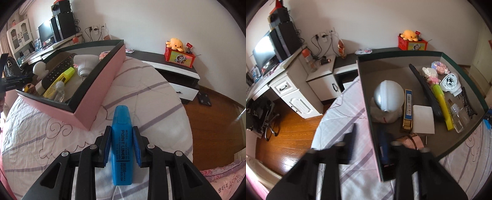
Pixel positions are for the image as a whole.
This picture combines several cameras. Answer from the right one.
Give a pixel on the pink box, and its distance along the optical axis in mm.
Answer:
(369, 117), 114 mm

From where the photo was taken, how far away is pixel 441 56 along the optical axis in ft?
0.704

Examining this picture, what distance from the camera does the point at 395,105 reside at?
0.115 meters

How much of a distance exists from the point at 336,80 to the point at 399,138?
0.894 metres

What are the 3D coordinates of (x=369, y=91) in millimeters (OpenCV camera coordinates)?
(6, -22, 202)

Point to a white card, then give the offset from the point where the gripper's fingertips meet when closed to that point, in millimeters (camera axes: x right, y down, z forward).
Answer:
[423,119], offset (90, -6, -2)

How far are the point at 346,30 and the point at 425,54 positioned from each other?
38.06 inches

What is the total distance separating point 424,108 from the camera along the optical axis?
0.138 metres

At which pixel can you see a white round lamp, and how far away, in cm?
(389, 95), 11.2 cm

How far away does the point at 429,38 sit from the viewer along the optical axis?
0.946 metres

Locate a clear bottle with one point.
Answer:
(459, 118)

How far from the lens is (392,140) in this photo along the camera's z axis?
0.083 m

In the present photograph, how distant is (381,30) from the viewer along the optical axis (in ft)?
2.848

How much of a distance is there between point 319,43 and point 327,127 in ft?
3.594

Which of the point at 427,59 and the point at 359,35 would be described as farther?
the point at 359,35

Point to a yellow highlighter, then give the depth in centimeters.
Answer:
(442,107), 13.8 centimeters

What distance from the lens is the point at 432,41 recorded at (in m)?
0.971

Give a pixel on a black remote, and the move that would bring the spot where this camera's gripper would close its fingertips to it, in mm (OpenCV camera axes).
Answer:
[426, 91], offset (110, -54, 19)

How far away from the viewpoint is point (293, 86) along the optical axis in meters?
0.624

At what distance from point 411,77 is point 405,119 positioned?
13.0 cm

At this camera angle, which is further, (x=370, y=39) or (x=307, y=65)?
(x=370, y=39)

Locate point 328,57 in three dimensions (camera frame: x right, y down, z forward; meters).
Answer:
(-0.469, -0.528, 0.988)

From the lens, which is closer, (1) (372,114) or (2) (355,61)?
(1) (372,114)
